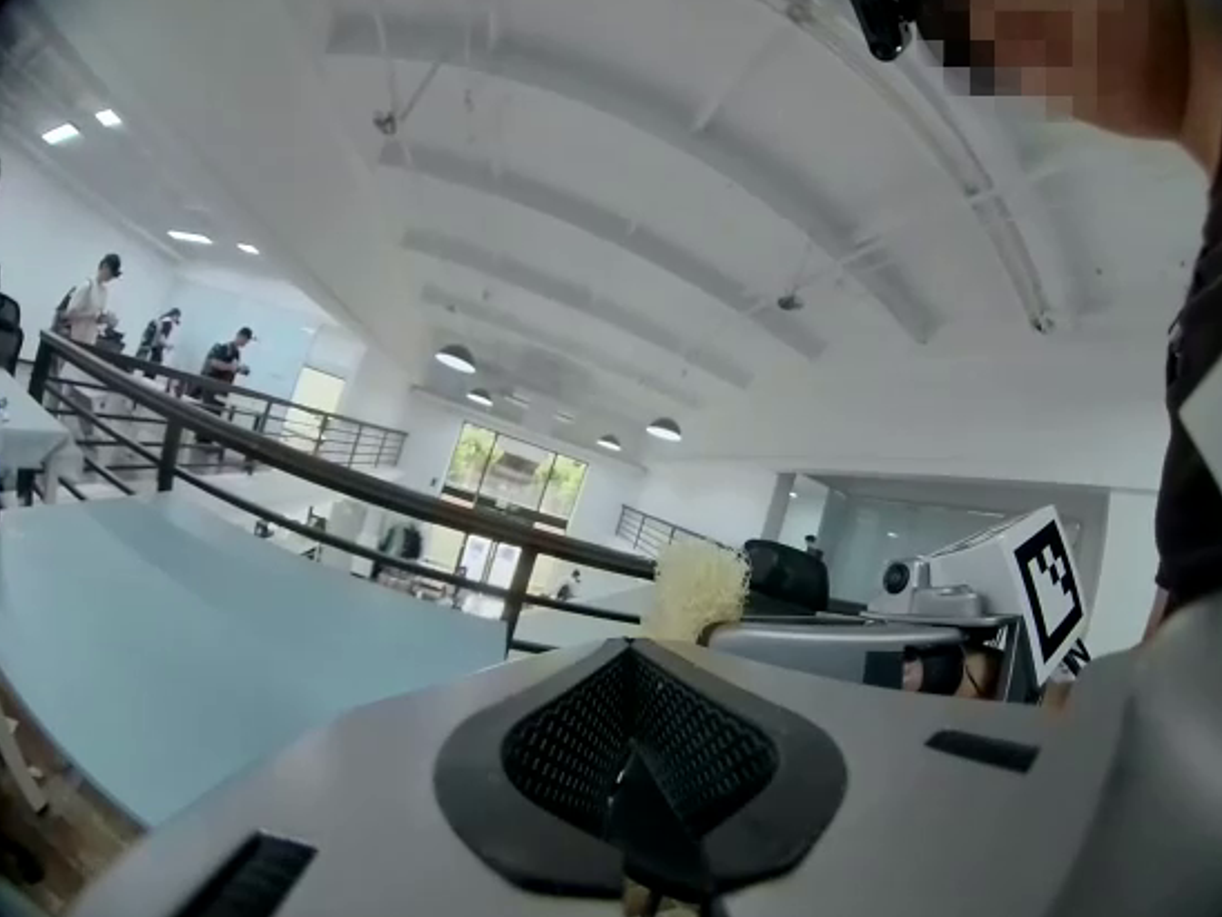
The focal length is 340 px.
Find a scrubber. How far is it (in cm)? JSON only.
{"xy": [694, 587], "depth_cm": 13.0}
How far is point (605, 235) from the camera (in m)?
3.089
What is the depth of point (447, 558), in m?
6.832
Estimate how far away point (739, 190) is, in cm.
214.1
